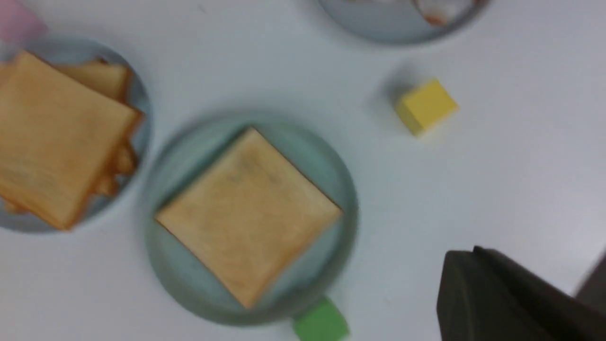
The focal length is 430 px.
What gripper opening do I need for the yellow cube at (425,106)?

44 mm.

Depth estimate for the green cube at (321,324), please.

338 mm.

